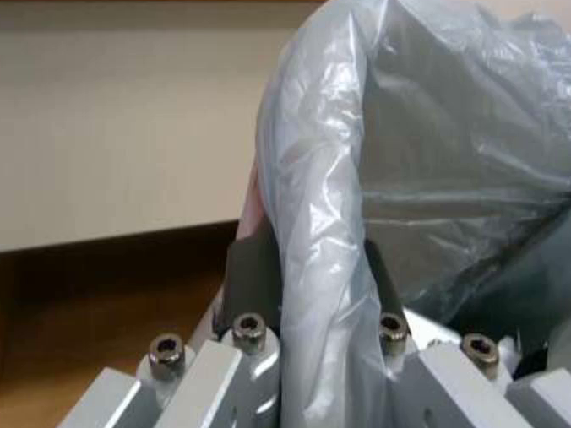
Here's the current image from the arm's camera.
Of the spot at pixel (40,130) and the spot at pixel (33,322), the one with the larger depth is the spot at pixel (33,322).
Between the spot at pixel (35,77) and the spot at pixel (9,267), the object deeper in the scene is the spot at pixel (9,267).
The range from the camera to the spot at pixel (236,29) is 30.0 centimeters.
From where the picture was taken, the spot at pixel (144,49) is about 28.7 centimeters away.
From the lens, the spot at pixel (16,112) is about 27.6 centimeters away.
